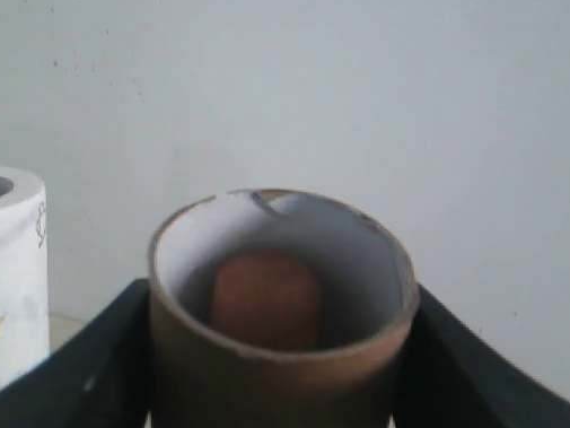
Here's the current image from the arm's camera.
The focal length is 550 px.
Estimate the true distance between the spot at pixel column 16, row 303 and the spot at pixel column 288, row 259. A rough figure will do.
Roughly 273 millimetres in a straight line.
is the spot at pixel column 272, row 25 behind the spot at pixel column 322, row 280 depth-wise
(yes/no)
Yes
Say the depth of the spot at pixel column 8, row 10. A rough figure will do.
Its depth is about 516 millimetres.
